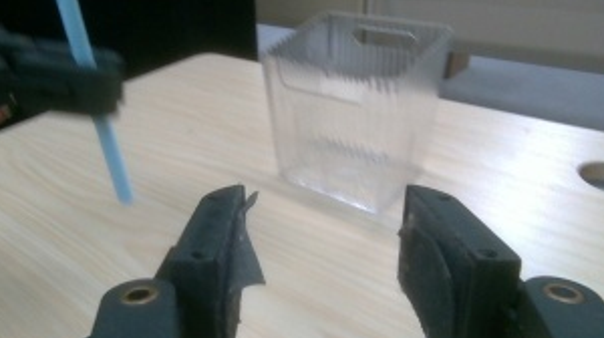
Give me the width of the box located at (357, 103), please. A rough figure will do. 13 cm
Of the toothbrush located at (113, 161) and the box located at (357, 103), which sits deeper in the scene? The box
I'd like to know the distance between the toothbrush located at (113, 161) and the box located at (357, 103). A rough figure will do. 15 cm
